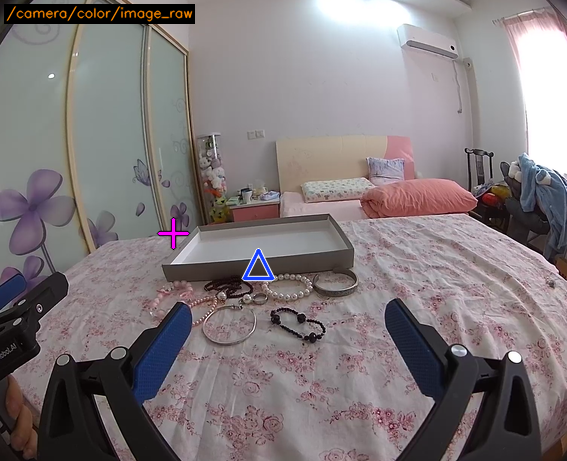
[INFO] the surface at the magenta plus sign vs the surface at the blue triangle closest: The surface at the blue triangle
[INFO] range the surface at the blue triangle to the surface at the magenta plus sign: 1.663 m
